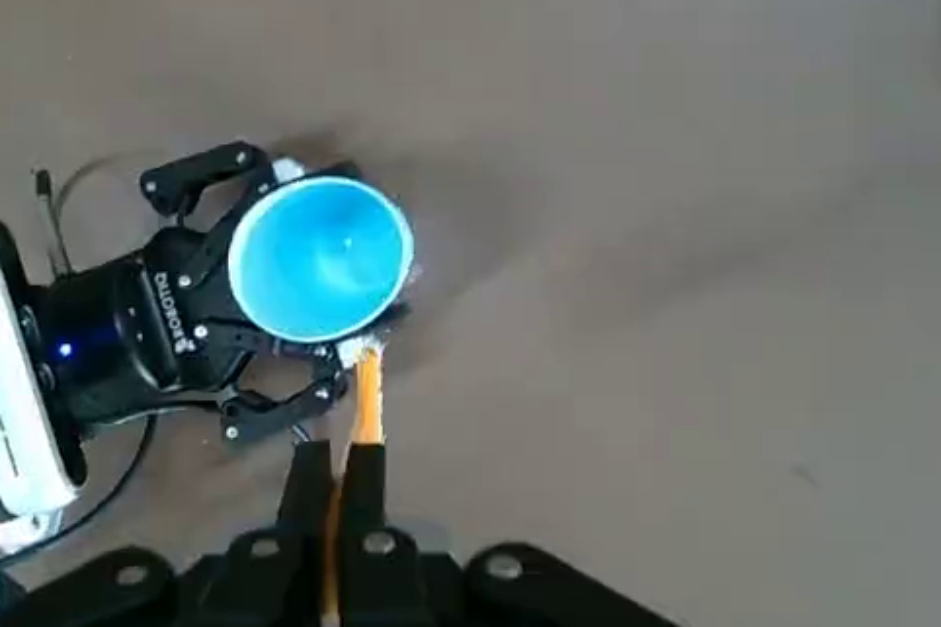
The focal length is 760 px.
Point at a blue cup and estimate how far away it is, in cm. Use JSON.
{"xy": [321, 254], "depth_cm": 37.8}
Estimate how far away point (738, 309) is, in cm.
36.9
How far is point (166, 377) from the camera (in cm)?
35.6
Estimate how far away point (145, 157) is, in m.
0.441
